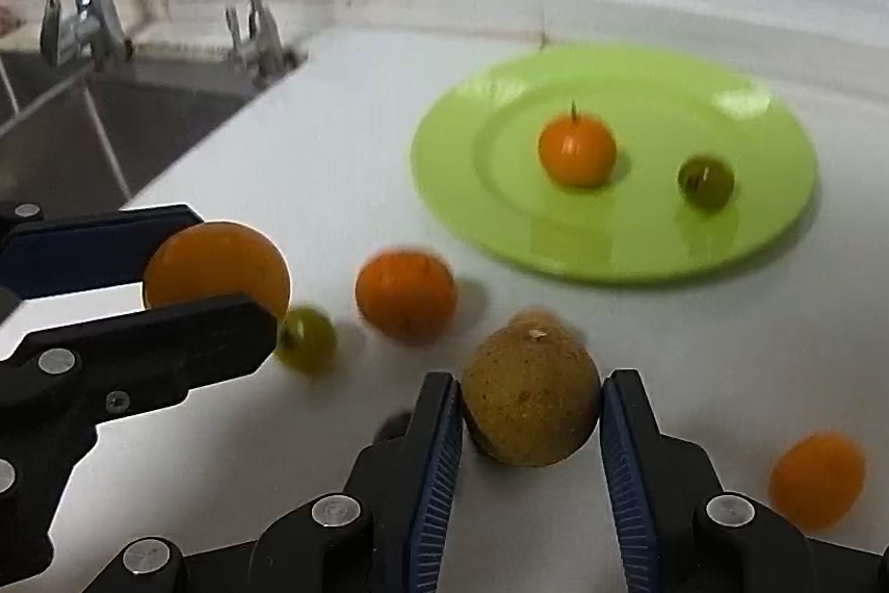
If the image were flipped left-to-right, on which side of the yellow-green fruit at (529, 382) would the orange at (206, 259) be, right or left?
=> right
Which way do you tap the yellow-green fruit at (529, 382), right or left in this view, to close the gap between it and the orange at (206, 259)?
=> left
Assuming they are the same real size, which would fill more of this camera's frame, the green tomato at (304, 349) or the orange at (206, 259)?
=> the orange
